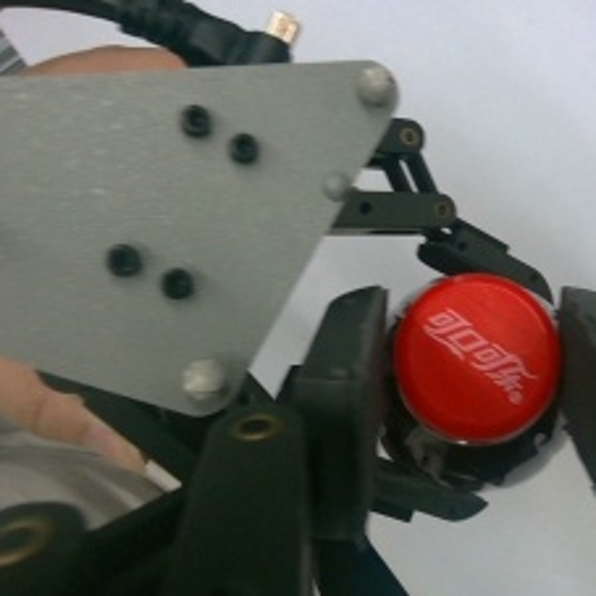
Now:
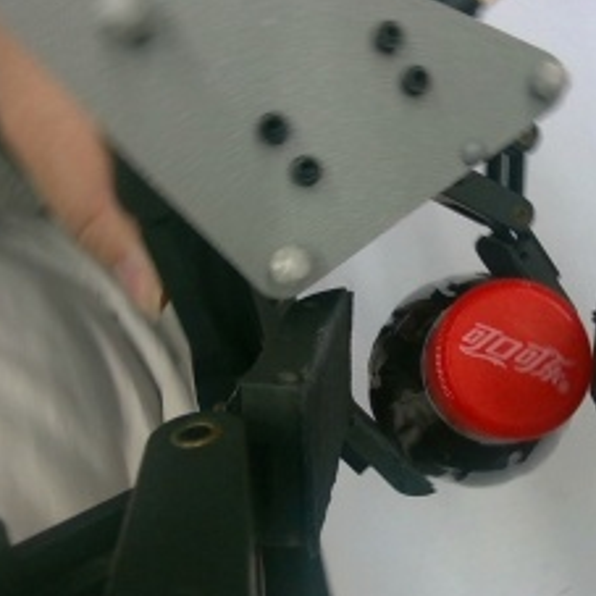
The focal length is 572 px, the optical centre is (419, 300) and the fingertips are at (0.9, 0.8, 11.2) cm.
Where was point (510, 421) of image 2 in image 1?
[489, 421]
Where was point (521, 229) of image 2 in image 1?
[450, 223]
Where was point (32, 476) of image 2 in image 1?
out of view
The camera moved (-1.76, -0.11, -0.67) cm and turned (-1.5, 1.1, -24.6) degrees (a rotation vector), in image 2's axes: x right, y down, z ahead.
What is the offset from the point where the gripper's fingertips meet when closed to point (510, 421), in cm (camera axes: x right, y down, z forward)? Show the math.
Match in image 1: (489, 421)
Lens distortion: small
With the camera's turn undone = (489, 421) rotated by (1.5, -1.1, 24.6) degrees = (425, 421)
Parallax in x = 425 − 510 = -85 px
Pixels from centre = 425 − 419 = 6 px
Depth = (focal length × move right − pixels from centre × move ahead) / parallax = (572 × (-1.76) − 6 × (-0.67)) / (-85) = (-1006.72 − (-4.02)) / (-85) = -1002.7 / (-85) = 11.8 cm
Right of the camera = (x − centre x) × depth / focal length = (510 − 419) × 11.8 / 572 = 1.9 cm
Down from the camera = (y − centre y) × depth / focal length = (421 − 300) × 11.8 / 572 = 2.5 cm
From the fingertips = (right, down, depth) − fingertips = (1.9, 2.5, 11.8) − (0.9, 0.8, 11.2) = (1.0, 1.7, 0.6) cm
Between the fingers? no
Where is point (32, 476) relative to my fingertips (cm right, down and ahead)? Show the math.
Match in image 1: out of view, so can't triangulate
Depth by eye ≈ 25.9 cm
Right of the camera ≈ -17.7 cm
Down from the camera ≈ 8.1 cm
From the fingertips = (right, down, depth) − fingertips = (-17.7, 8.1, 25.9) − (0.9, 0.8, 11.2) = (-18.6, 7.3, 14.7) cm
Between the fingers? no
